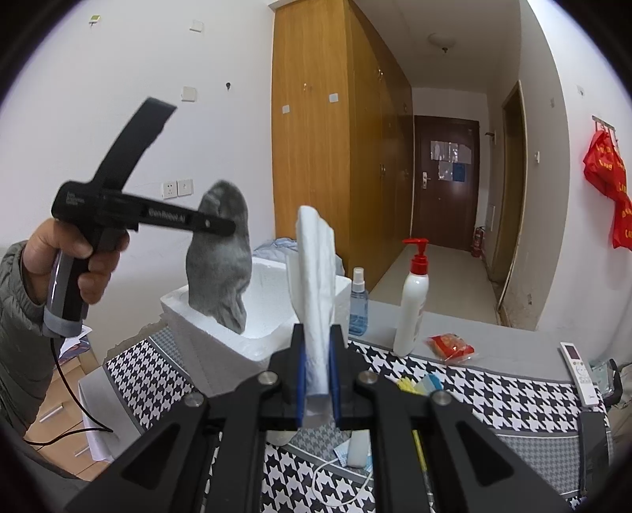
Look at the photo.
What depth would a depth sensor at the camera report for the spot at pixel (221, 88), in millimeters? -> Around 1050 millimetres
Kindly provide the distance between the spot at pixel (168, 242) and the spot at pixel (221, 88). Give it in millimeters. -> Around 942 millimetres
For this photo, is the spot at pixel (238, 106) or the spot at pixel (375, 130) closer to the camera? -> The spot at pixel (238, 106)
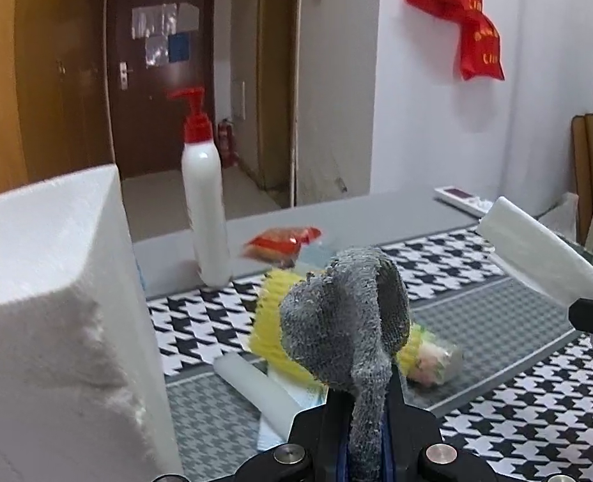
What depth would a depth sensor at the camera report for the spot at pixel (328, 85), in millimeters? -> Around 1707 millimetres
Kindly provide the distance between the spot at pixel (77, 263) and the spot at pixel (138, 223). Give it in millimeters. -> Around 2672 millimetres
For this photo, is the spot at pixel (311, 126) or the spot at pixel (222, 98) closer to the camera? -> The spot at pixel (311, 126)
